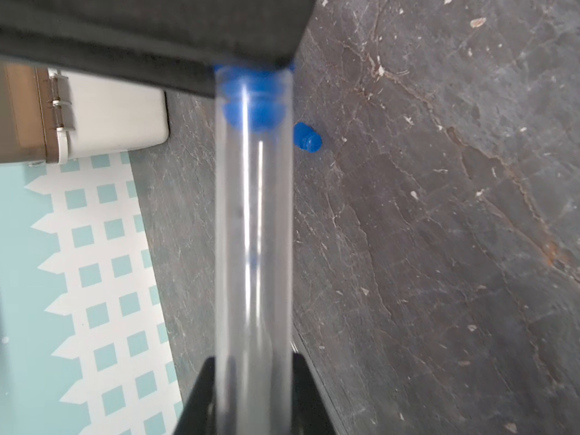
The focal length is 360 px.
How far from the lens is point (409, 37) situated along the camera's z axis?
0.193 metres

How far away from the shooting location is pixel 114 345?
1.859 feet

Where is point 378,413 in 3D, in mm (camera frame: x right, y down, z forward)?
(59, 125, 272)

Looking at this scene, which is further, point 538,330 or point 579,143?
point 538,330

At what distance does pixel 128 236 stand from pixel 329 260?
45.1 centimetres

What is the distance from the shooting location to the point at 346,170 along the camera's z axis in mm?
245

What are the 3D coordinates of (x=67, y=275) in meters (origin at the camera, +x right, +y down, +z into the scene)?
(-0.349, 0.084, 0.539)

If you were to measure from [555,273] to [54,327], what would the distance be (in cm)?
59.7

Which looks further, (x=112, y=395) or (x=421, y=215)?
(x=112, y=395)

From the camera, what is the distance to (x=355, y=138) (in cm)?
23.4

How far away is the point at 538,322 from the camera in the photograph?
0.184 m

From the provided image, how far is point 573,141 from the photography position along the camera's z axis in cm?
15.7

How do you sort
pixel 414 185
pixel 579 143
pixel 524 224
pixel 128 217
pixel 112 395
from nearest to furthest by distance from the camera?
pixel 579 143
pixel 524 224
pixel 414 185
pixel 112 395
pixel 128 217

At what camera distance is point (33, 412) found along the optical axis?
1.621ft

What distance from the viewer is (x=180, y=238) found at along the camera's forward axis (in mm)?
473

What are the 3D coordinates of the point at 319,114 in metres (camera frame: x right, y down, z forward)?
(0.021, -0.069, 0.251)

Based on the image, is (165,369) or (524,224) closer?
(524,224)

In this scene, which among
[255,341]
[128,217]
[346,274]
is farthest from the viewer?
[128,217]

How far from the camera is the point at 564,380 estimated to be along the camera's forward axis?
0.182 metres

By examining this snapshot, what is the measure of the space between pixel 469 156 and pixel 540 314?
0.075 metres

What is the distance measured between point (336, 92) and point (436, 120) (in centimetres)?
7.0

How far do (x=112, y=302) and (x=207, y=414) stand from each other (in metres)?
0.579

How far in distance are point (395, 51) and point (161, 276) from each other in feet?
1.548
